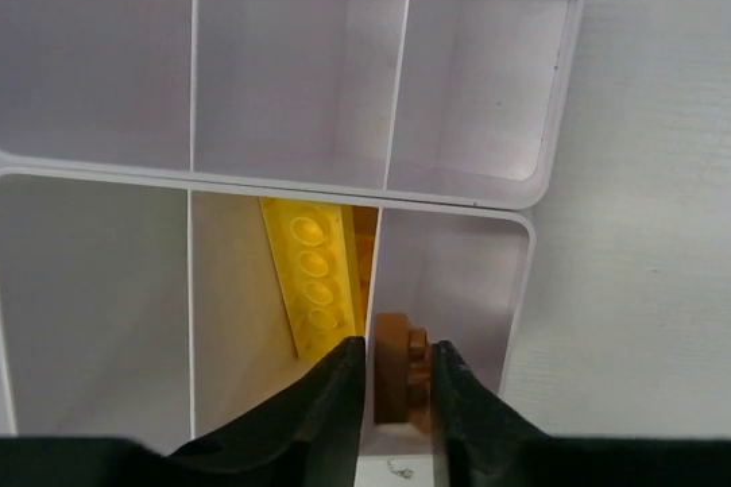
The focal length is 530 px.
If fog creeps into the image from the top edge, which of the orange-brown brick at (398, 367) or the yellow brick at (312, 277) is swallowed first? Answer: The yellow brick
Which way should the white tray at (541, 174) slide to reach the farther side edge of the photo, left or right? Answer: Left
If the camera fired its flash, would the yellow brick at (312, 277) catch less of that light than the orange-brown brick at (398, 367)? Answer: Yes
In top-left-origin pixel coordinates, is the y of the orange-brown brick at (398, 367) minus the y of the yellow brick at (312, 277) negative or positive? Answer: Positive
